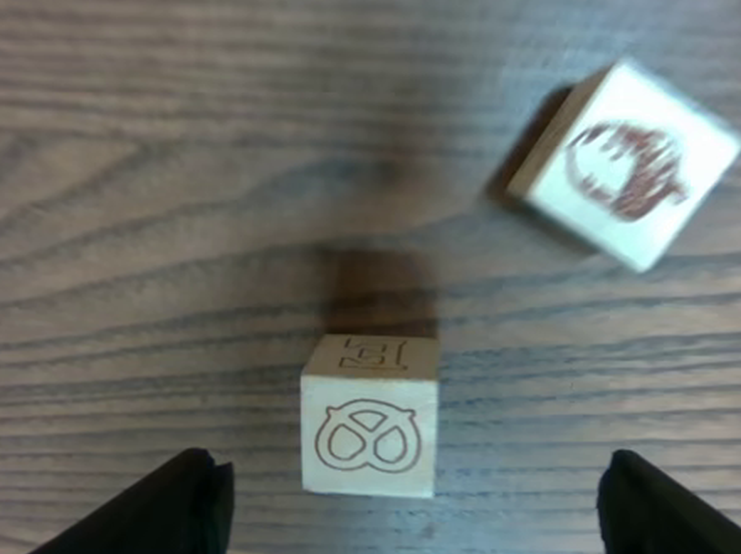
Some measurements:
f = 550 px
**the depth at the tan cube located at column 370, row 376?**
around 11.9 cm

**The tan cube located at column 370, row 376: lateral and vertical shift needed to align the TCP?**
0.5 cm to the left; 0.3 cm up

